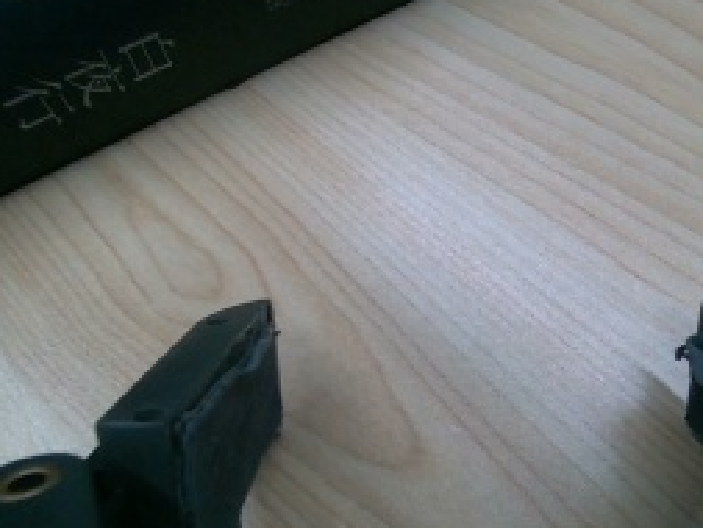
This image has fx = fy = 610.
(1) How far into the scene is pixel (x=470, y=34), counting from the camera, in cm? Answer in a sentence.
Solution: It's 15.4 cm away.
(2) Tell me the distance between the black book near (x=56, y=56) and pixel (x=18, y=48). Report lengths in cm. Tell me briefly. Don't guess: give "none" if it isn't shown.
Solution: ~0.6 cm
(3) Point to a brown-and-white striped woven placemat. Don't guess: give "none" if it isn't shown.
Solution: none
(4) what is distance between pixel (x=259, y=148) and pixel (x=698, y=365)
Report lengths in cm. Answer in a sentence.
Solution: I get 10.0 cm.
